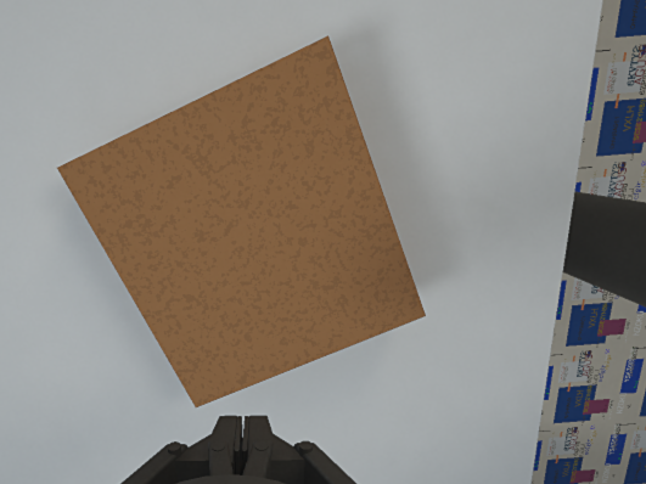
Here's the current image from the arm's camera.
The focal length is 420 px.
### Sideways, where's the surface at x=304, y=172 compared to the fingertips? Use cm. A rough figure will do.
right: 3 centimetres

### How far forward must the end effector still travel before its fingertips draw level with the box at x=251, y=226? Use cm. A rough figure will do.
9 centimetres

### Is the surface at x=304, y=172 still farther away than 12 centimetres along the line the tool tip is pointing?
no

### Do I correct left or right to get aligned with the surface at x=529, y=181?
right

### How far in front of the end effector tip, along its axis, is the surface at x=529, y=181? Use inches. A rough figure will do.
5 inches

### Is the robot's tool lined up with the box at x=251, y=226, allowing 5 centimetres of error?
no

